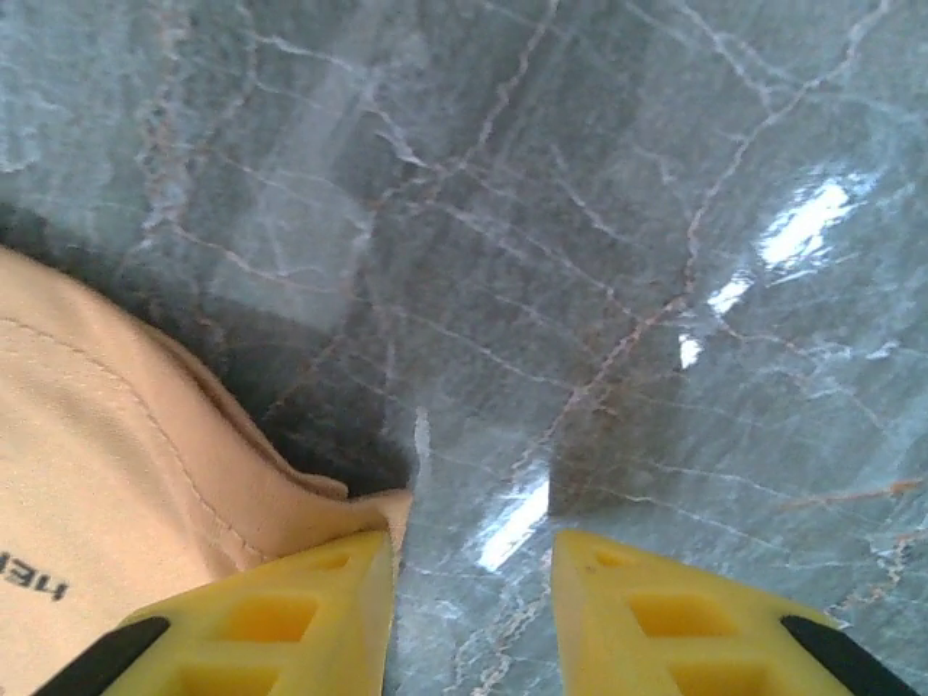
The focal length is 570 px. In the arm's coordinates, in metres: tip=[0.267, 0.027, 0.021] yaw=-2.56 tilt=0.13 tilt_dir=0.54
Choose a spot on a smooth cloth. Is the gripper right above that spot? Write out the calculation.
Smooth cloth: at (147, 492)
Where the gripper would land: (478, 521)
Offset right in the image ≈ -0.056 m
Offset up in the image ≈ 0.007 m
Image right, in the arm's axes = (cos(yaw), sin(yaw)) = (cos(-2.56), sin(-2.56)) = (-0.836, -0.549)
Image up, in the arm's axes = (-sin(yaw), cos(yaw)) = (0.549, -0.836)
Move = offset right · image right + offset up · image up = -0.056 · (-0.836, -0.549) + 0.007 · (0.549, -0.836) = (0.051, 0.025) m
Goal = tip + move = (0.267, 0.027) + (0.051, 0.025) = (0.318, 0.052) m
Length of the move = √(0.051² + 0.025²) = 0.057 m
Lined up (within 0.02 m)? 0.057 ≥ 0.02, so no
